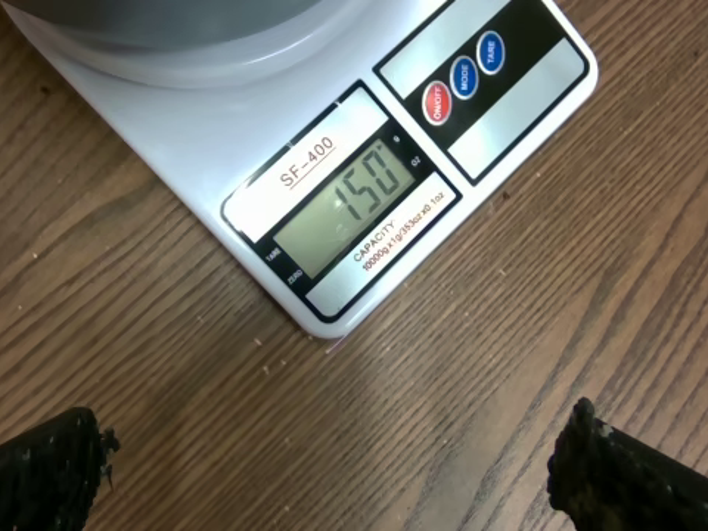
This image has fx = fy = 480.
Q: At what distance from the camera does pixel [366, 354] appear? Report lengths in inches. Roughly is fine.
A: 7 inches
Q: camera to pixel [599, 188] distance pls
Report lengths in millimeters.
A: 198 millimeters
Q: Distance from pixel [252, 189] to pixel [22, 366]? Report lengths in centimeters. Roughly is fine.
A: 11 centimeters
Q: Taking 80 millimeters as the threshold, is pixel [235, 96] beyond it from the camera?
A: yes
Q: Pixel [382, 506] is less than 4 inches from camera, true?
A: no
